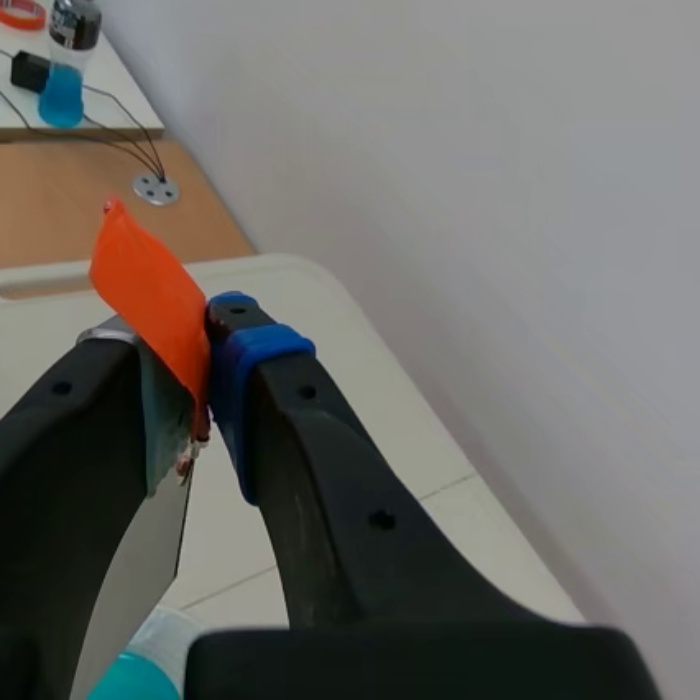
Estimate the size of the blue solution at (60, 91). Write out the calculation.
Physical span ~ 9.2 cm
Edge pixels: (60, 64), (60, 127)
Span in the image = 127 - 64 = 63 px
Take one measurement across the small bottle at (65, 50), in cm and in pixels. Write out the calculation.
Physical span ~ 5.8 cm
Edge pixels: (50, 47), (91, 55)
Span in the image = sqrt((91 - 50)**2 + (55 - 47)**2) = 42 px
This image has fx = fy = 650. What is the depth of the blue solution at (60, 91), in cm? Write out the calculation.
Depth = focal length * physical span / span in the image = 650 * 9.2 / 63 = 94.9 cm
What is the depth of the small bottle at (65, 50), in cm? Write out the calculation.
Depth = focal length * physical span / span in the image = 650 * 5.8 / 42 = 89.8 cm
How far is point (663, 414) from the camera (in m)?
0.55
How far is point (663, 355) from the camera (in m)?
0.55
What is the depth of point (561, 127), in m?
0.58
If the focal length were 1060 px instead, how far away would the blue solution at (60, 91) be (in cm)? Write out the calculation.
Depth = focal length * physical span / span in the image = 1060 * 9.2 / 63 = 154.8 cm
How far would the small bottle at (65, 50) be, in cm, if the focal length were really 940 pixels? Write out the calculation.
Depth = focal length * physical span / span in the image = 940 * 5.8 / 42 = 129.8 cm
